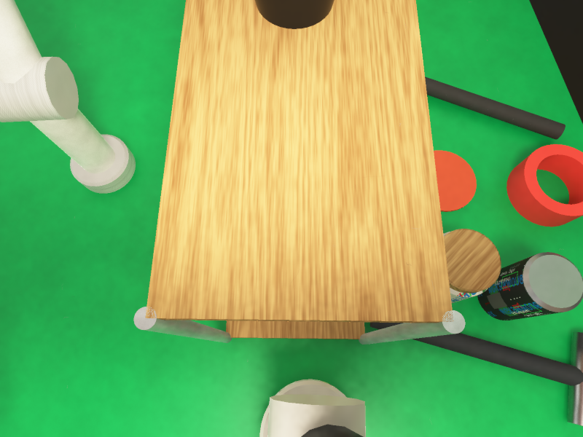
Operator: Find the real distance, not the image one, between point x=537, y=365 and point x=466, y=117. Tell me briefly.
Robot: 0.376 m
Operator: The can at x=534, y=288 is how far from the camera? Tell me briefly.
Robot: That's 0.425 m.
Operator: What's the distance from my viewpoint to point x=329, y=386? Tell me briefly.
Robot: Approximately 0.476 m.
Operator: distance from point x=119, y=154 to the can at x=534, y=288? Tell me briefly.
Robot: Straight line: 0.561 m.
